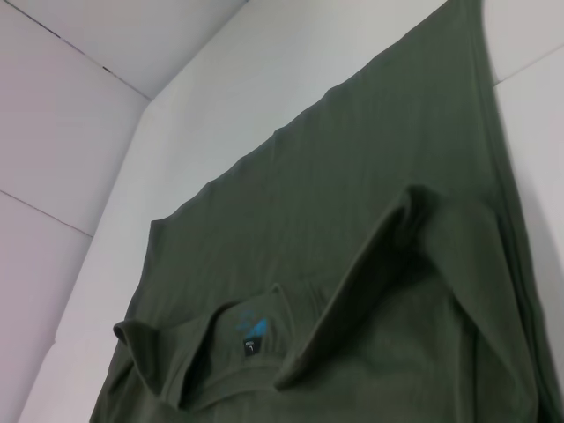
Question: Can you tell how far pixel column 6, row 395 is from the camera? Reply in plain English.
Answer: The depth of pixel column 6, row 395 is 0.860 m.

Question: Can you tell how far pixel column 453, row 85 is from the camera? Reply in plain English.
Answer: The depth of pixel column 453, row 85 is 0.406 m.

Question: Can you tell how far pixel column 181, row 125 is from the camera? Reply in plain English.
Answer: The depth of pixel column 181, row 125 is 0.944 m.

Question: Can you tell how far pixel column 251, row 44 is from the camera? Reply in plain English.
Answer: The depth of pixel column 251, row 44 is 0.854 m.

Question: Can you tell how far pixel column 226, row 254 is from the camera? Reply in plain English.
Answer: The depth of pixel column 226, row 254 is 0.560 m.

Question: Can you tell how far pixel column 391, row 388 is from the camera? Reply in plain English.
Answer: The depth of pixel column 391, row 388 is 0.308 m.

